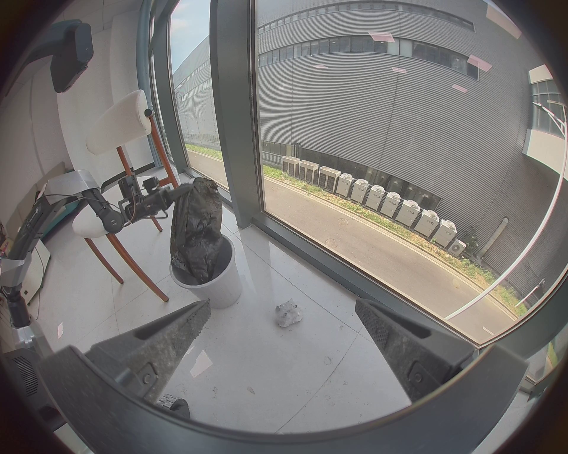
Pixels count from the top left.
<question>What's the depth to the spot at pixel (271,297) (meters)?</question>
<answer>0.599 m</answer>
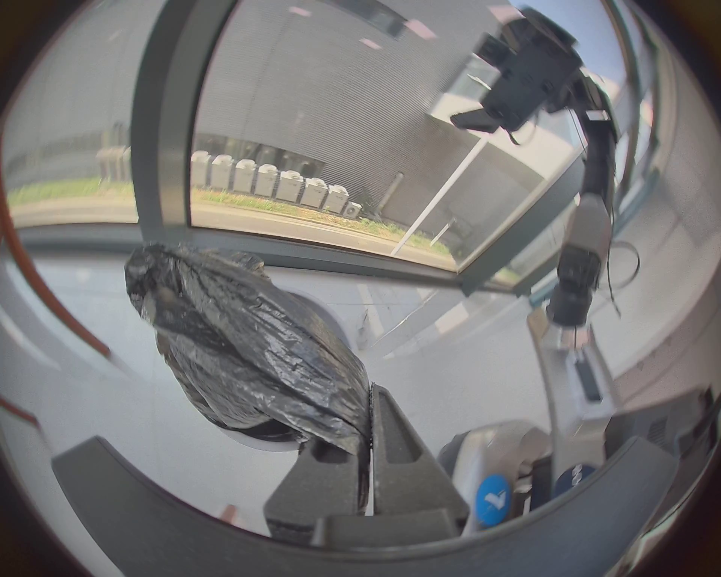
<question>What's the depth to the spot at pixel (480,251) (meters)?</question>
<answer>1.072 m</answer>
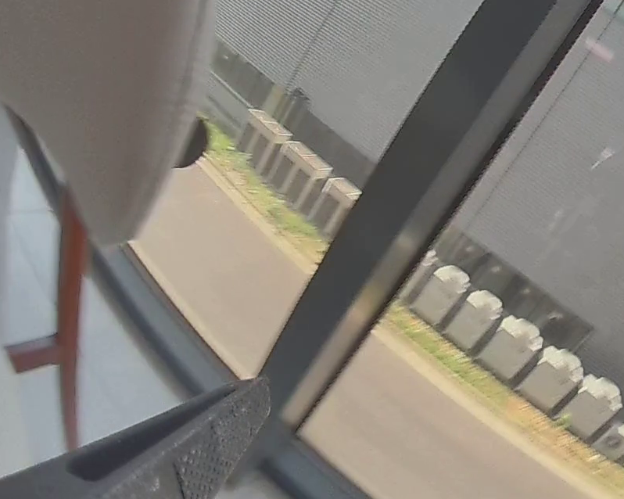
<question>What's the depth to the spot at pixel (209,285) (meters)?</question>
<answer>0.894 m</answer>
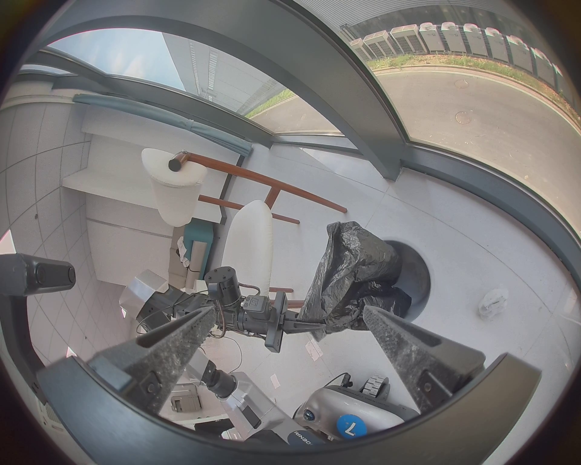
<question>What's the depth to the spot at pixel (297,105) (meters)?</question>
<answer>0.709 m</answer>
